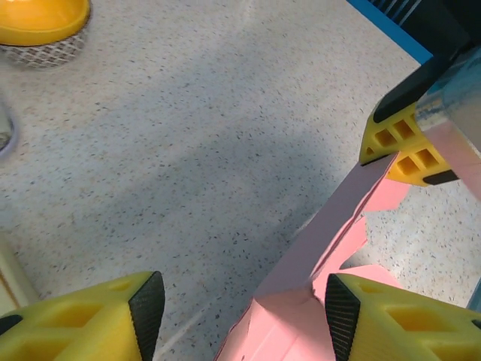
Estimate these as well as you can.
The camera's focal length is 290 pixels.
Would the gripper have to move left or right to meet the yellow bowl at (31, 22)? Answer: left
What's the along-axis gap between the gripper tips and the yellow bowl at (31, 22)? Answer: 10.7 in forward.
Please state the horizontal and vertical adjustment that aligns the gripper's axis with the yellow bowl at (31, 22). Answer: 8.8 in left, then 3.2 in up.
